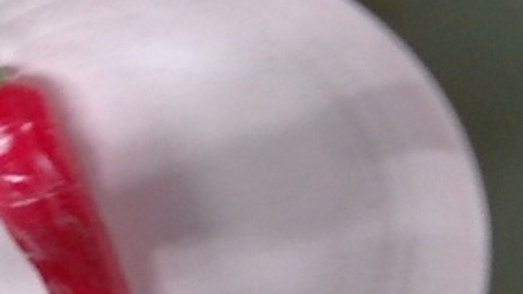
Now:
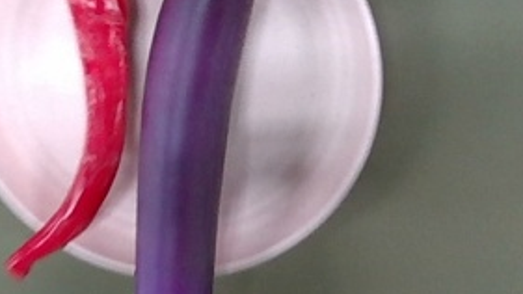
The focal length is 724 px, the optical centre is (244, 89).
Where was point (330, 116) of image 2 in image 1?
[407, 230]
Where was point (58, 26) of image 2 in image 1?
out of view
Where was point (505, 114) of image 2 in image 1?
out of view
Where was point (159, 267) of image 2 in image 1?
out of view
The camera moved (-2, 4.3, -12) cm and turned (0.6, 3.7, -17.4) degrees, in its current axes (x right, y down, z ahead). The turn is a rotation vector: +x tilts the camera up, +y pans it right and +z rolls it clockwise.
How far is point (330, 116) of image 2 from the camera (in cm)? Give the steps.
In image 1: (407, 230)
Lens distortion: small
With the camera's turn undone = (407, 230) rotated by (-0.6, -3.7, 17.4) degrees = (309, 271)
Parallax in y = 271 - 116 = 155 px
Pixels from centre = 271 - 89 = 182 px
Depth = (focal length * move down - pixels from centre * move ahead) / parallax = (724 * 4.3 - 182 * (-12)) / 155 = (3113.2 - (-2184)) / 155 = 5297.2 / 155 = 34.2 cm
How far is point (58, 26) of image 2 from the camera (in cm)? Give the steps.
In image 1: out of view, so can't triangulate
Depth ≈ 34.2 cm
